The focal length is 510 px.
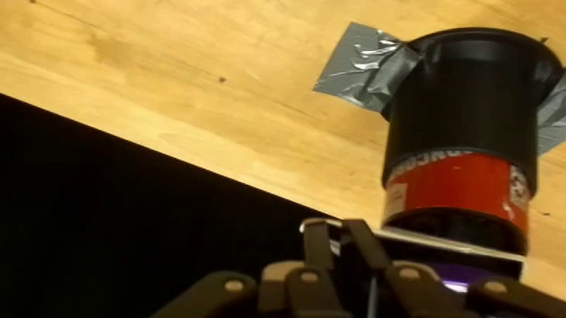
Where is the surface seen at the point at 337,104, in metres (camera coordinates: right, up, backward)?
(0.038, 0.038, -0.368)

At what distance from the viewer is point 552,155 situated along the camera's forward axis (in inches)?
14.93

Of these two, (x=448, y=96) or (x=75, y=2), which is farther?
(x=75, y=2)

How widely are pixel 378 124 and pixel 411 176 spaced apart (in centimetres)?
11.4

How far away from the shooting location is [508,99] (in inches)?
11.20

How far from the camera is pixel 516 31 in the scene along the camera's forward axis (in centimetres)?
28.3

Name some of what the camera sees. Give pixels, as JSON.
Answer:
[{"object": "elastic", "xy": [453, 246]}]

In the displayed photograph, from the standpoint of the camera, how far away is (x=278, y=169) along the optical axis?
0.474 metres

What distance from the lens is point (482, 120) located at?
0.275 metres

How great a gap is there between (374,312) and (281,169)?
34.0cm

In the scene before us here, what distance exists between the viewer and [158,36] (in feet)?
1.103

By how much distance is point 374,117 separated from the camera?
0.373 metres

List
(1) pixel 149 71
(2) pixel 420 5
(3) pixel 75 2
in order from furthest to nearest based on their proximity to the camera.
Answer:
(1) pixel 149 71
(3) pixel 75 2
(2) pixel 420 5

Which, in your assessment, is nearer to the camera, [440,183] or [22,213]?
[440,183]

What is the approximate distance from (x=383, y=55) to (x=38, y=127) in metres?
0.371

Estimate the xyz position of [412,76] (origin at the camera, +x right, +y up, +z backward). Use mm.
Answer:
(75, 48, -310)

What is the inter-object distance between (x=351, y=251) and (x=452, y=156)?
0.131 m

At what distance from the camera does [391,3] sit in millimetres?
281
